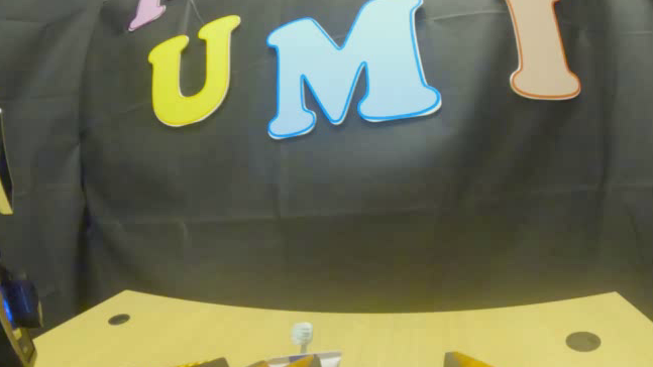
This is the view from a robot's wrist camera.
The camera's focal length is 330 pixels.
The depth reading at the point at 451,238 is 0.558 metres.
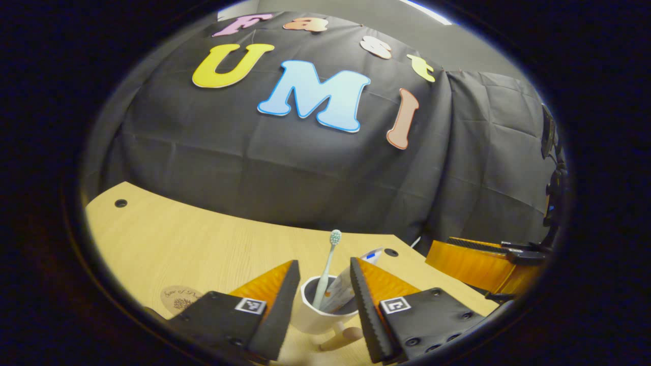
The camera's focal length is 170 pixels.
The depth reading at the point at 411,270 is 0.398 metres.
